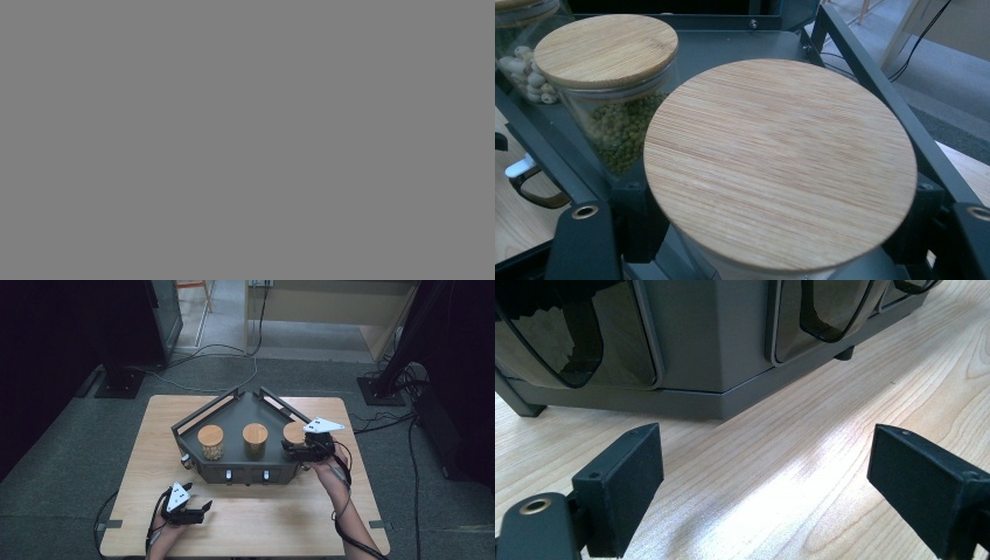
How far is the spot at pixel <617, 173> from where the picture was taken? about 16.3 centimetres
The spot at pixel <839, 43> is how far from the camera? about 21.6 centimetres
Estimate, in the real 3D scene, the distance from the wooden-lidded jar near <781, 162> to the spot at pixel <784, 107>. about 2.1 centimetres
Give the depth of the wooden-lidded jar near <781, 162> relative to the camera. about 7.1 centimetres
